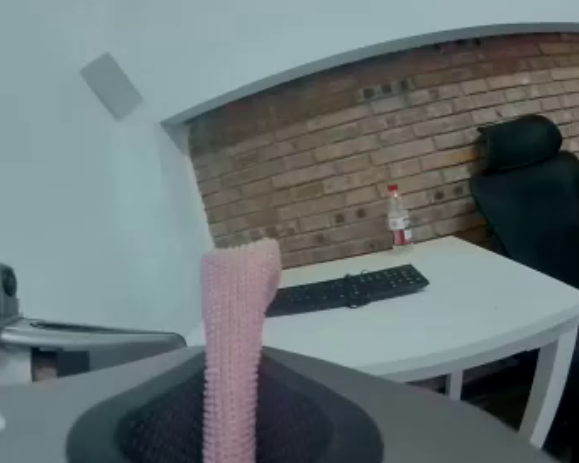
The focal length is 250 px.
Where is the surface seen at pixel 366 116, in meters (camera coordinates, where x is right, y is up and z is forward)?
(0.289, 0.411, 0.886)

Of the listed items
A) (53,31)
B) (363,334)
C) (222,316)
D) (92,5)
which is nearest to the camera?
(222,316)

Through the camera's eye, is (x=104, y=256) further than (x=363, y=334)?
Yes

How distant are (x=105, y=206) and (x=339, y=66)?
0.973 m

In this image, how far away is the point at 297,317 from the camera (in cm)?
57.9

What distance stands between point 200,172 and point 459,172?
39.27 inches

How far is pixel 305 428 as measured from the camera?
6.8 cm

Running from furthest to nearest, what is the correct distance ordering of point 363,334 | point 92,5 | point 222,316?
point 92,5
point 363,334
point 222,316

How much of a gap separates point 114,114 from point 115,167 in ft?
0.752

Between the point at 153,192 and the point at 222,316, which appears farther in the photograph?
the point at 153,192

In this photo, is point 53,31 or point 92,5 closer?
point 53,31

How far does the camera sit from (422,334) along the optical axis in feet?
1.342

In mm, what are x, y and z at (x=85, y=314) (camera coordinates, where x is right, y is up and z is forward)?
(-548, -238, 543)

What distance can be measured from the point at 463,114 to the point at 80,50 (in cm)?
143.9

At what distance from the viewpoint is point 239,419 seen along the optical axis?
82 mm

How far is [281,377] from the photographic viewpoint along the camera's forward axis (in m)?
0.082

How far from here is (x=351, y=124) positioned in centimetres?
89.8

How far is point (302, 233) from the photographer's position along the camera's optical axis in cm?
97.4

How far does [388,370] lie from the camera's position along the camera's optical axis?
0.362 m

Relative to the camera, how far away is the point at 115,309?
640mm

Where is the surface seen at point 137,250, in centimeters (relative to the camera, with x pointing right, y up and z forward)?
(-51.3, -6.7, 77.0)

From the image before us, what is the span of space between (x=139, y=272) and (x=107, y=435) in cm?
85.6

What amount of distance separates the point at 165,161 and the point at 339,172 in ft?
2.105
